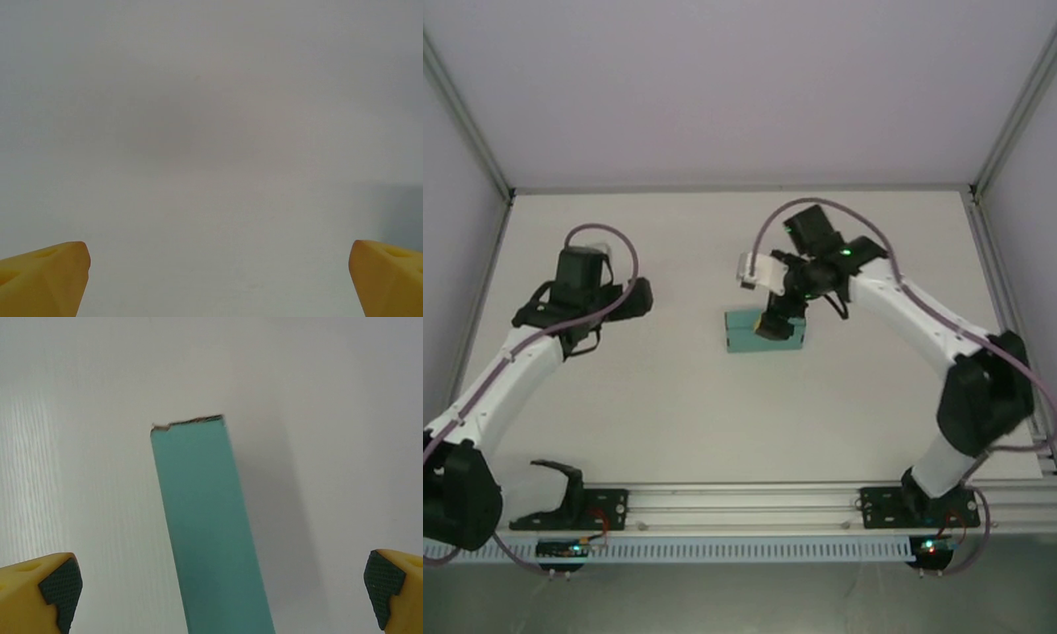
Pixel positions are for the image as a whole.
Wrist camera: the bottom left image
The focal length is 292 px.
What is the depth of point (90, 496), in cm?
23.8
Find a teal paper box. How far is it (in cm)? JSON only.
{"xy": [205, 522], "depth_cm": 14.1}
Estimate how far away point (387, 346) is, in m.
0.30
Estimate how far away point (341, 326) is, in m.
0.30
